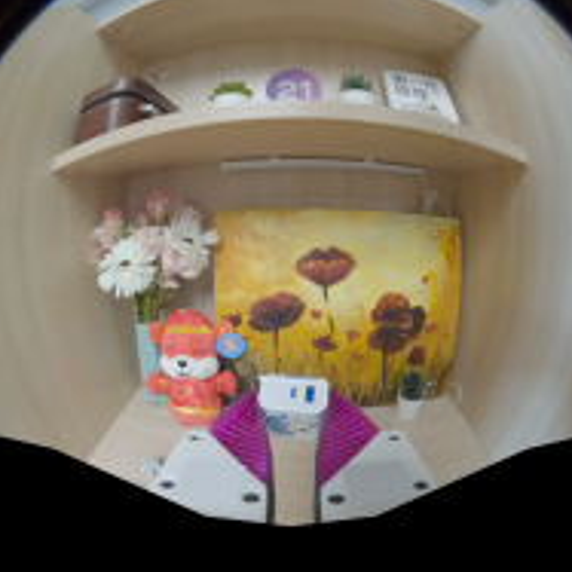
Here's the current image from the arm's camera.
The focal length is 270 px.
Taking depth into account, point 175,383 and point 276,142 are 44.9 cm apart.
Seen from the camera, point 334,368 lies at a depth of 50.0 cm.
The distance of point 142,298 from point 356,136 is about 44.3 cm.
